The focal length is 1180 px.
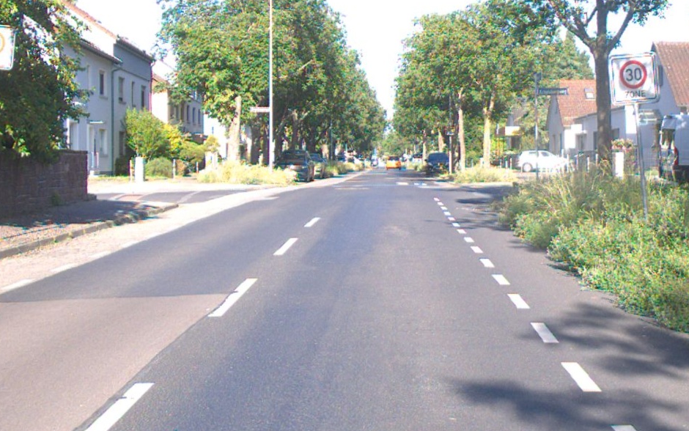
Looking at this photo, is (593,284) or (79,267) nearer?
(593,284)

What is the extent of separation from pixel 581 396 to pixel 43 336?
477 centimetres

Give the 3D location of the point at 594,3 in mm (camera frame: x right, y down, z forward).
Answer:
(6504, -5270, 30308)

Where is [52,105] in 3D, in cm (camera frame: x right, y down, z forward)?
(-626, -225, 2578)

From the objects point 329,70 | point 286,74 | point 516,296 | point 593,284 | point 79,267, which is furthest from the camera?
point 329,70

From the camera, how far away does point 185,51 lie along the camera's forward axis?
54.4m

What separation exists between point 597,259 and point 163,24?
52044 mm

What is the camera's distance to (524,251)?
17617 millimetres

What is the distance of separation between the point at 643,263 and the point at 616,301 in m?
0.59

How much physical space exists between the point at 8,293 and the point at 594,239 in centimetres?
706

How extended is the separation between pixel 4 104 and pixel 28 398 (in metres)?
13.7

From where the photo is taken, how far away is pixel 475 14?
5248 cm

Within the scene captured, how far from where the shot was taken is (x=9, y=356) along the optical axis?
9245 mm

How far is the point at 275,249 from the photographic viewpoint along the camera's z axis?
58.8 feet

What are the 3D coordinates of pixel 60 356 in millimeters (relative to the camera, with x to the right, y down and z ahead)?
(-2120, 999, 9096)

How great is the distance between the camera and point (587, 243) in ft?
48.5

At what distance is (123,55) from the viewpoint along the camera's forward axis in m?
68.0

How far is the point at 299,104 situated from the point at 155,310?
6071cm

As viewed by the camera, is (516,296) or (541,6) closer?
(516,296)

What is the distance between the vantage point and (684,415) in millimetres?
6885

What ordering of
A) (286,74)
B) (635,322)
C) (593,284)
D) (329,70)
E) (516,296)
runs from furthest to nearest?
(329,70) → (286,74) → (593,284) → (516,296) → (635,322)

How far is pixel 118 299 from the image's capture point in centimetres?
1264
